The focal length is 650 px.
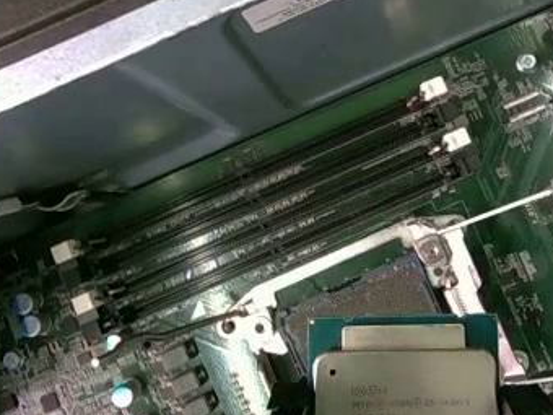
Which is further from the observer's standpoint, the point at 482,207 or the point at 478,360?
the point at 482,207

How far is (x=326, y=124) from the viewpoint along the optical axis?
0.814ft

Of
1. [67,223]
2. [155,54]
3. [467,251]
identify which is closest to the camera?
[155,54]

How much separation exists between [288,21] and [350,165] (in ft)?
0.34

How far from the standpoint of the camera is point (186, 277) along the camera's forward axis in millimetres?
257

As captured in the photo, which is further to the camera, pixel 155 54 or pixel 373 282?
pixel 373 282

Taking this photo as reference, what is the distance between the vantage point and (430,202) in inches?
9.52

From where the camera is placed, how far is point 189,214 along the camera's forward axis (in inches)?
10.11

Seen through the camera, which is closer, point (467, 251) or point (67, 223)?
point (467, 251)

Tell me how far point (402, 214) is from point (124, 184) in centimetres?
10.6

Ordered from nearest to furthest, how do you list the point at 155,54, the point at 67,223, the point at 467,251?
1. the point at 155,54
2. the point at 467,251
3. the point at 67,223

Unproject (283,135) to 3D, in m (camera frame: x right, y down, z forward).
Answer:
(0.003, -0.028, 0.251)

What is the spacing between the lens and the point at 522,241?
0.776 feet

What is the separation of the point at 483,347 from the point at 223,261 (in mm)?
127

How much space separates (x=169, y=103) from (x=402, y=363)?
0.290ft

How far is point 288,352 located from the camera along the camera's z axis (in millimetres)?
249

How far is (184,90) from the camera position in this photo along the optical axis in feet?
0.54

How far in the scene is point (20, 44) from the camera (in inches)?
4.32

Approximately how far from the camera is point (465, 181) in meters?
0.24

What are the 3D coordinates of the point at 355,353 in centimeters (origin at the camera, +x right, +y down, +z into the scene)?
(1.9, 3.4, 15.1)

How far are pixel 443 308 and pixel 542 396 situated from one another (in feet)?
0.32

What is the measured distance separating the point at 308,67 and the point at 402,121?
63mm

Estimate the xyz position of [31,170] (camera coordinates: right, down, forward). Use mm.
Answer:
(-68, -11, 193)
